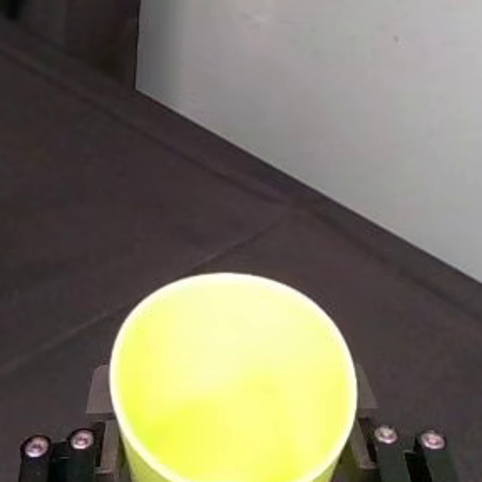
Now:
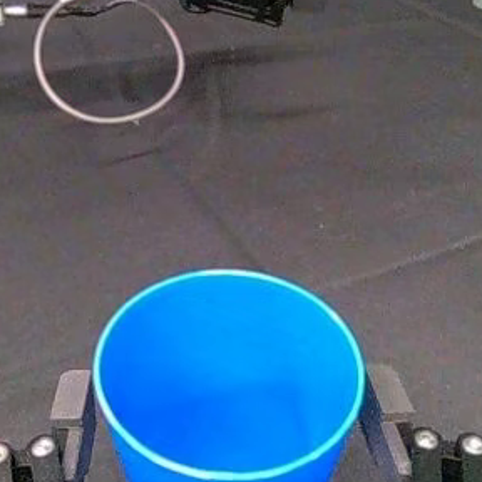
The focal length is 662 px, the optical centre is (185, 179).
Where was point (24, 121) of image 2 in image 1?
out of view
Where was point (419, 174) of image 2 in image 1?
[27, 273]
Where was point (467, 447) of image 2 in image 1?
on the gripper
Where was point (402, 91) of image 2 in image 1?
[30, 180]
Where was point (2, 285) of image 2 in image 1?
out of view
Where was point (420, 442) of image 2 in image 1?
on the gripper
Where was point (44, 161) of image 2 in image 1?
out of view
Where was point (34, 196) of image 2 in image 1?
out of view
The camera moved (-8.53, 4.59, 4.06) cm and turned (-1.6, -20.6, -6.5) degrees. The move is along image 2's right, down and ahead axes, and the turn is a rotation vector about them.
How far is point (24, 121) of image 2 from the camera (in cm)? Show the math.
In image 1: out of view, so can't triangulate
Depth by eye: about 43.4 cm
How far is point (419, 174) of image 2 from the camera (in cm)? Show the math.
In image 1: (27, 273)
Lens distortion: small
With the camera's turn undone = (27, 273) rotated by (1.6, 20.6, 6.5) degrees = (260, 248)
Shift in x = 260 - 419 = -159 px
Pixels from centre = 260 - 185 = 75 px
Depth = (focal length * move right - pixels from centre * move ahead) / shift = (662 * (-8.53) - 75 * 4.06) / (-159) = (-5646.86 - 304.5) / (-159) = -5951.36 / (-159) = 37.4 cm
